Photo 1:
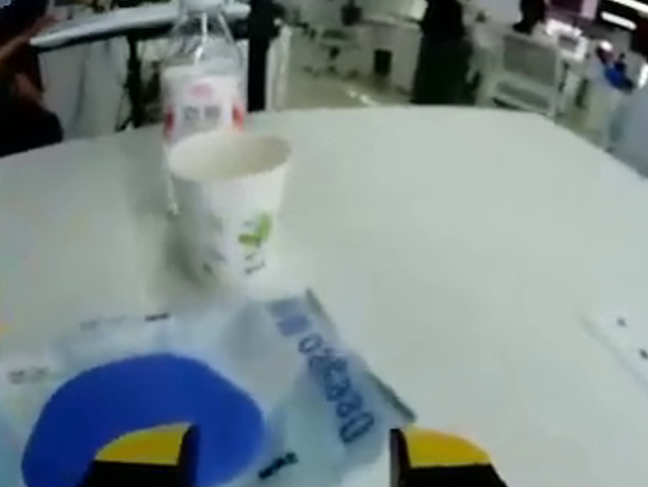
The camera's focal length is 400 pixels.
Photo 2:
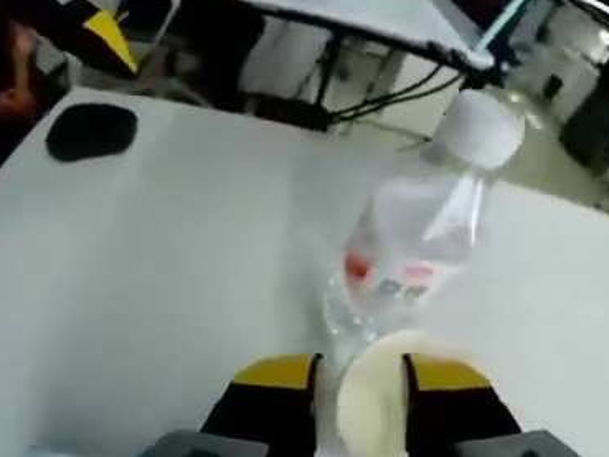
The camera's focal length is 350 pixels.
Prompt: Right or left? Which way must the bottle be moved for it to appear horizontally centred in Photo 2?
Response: Left.

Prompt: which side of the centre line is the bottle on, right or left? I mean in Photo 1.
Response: Left.

